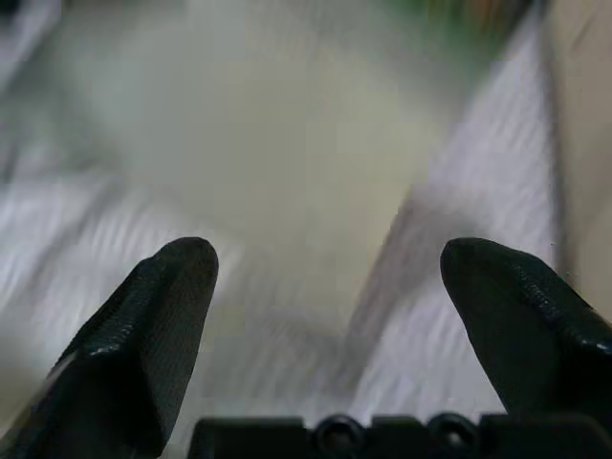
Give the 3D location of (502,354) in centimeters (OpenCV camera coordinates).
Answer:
(3.9, 2.5, 7.7)

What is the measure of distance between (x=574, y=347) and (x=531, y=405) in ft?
0.055

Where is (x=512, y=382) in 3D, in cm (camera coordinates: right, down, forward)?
(3.9, 3.0, 7.4)

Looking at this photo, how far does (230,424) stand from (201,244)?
0.052m

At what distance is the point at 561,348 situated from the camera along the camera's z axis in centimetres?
6.1

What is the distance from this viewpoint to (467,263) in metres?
0.091

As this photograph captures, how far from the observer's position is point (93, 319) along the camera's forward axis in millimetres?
63

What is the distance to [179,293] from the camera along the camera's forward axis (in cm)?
7.4

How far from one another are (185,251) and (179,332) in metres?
0.020

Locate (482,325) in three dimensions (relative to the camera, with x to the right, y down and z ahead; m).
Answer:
(0.038, 0.022, 0.085)

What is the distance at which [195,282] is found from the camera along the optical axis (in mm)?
86

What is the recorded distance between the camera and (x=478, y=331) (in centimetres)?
8.8

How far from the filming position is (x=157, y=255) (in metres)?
0.082

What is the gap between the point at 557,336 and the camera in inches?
2.44

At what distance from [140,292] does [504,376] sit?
0.072 metres

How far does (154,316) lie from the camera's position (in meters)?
0.064
